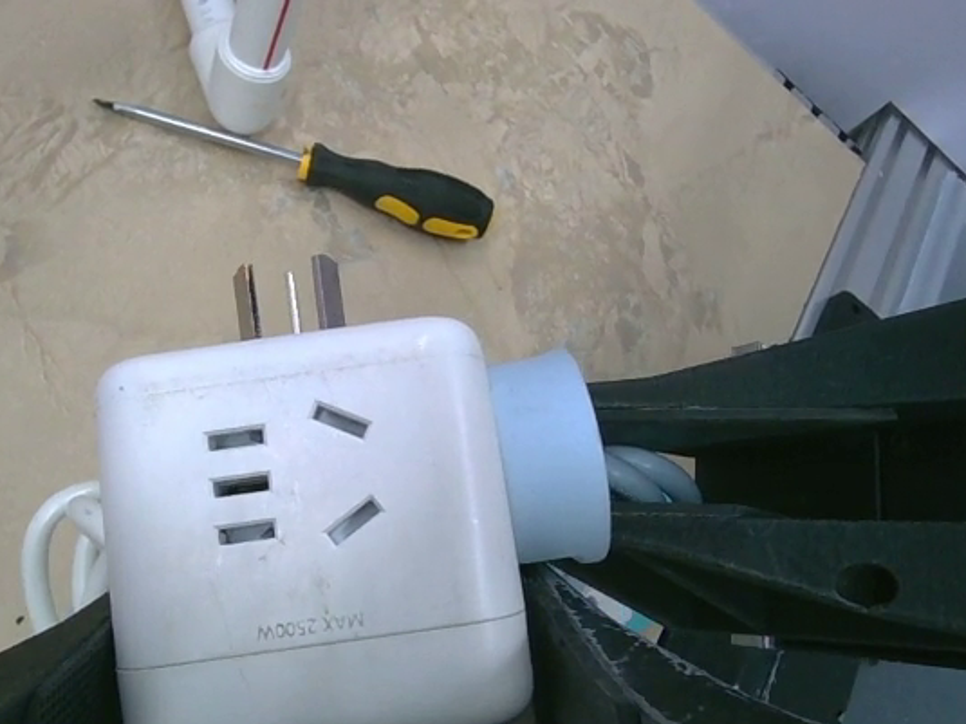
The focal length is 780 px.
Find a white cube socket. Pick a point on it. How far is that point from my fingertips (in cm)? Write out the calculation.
Where the fingertips would meet: at (349, 567), depth ~ 14.8 cm
White cube socket: at (309, 544), depth ~ 10.2 cm
Forward = object depth - fingertip depth = 10.2 - 14.8 = -4.6 cm
Right of the fingertips ~ -0.3 cm
Down from the fingertips ~ -1.1 cm
Total distance = sqrt(forward**2 + right**2 + down**2) = sqrt((-4.6)**2 + (-0.3)**2 + (-1.1)**2) = 4.7 cm
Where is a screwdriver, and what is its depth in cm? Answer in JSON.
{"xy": [390, 190], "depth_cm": 38.3}
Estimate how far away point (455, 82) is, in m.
0.447
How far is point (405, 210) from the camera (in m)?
0.389
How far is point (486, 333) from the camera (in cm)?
40.7
